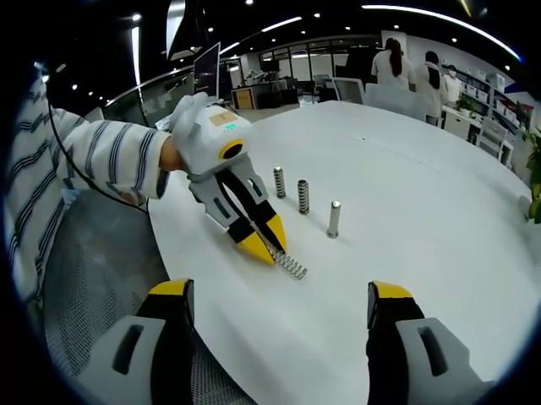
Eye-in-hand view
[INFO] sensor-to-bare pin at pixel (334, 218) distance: 22cm
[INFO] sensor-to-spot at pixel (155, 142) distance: 19cm
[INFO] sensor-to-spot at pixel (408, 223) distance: 23cm
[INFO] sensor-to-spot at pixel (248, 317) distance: 17cm
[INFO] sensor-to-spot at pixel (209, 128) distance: 14cm
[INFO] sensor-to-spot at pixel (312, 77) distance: 452cm
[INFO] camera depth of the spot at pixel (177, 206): 35cm
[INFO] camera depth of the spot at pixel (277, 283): 20cm
